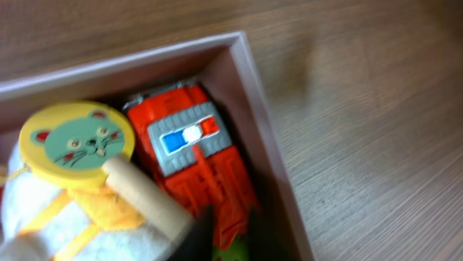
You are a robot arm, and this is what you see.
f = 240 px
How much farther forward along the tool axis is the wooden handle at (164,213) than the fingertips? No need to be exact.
10 mm

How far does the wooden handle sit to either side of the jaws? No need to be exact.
Left 31 mm

